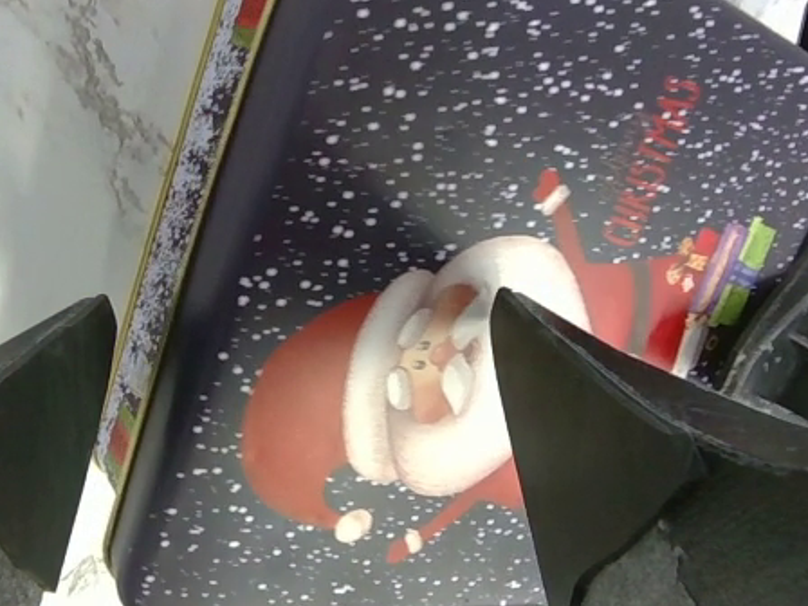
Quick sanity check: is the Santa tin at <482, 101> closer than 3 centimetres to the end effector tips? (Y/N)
N
